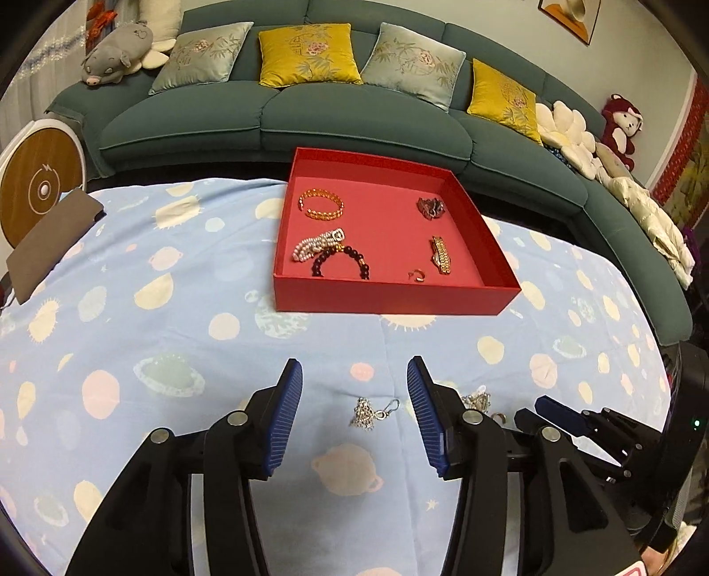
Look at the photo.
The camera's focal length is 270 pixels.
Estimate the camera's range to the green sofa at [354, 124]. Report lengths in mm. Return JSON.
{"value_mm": 712}
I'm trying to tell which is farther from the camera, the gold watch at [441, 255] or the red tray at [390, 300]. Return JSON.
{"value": "gold watch"}
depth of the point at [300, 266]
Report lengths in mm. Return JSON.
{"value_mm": 270}
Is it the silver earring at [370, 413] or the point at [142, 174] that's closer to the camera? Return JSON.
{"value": "silver earring at [370, 413]"}
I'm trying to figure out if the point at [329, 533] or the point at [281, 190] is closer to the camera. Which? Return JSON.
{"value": "point at [329, 533]"}
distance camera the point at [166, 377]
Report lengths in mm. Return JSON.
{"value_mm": 181}
